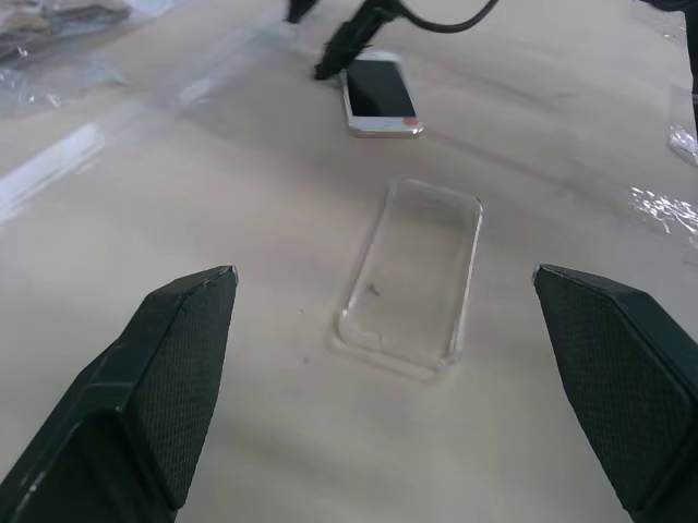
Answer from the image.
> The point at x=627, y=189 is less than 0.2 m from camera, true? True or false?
False.
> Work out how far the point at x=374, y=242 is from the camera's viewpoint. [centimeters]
24.9 cm or so.
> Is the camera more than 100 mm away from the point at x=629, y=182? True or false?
True.
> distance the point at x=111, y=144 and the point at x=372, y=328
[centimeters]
19.9 cm or so.
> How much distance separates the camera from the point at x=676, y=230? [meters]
0.276 m.
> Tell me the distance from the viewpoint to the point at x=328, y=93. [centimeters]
It's roughly 33.4 cm from the lens.
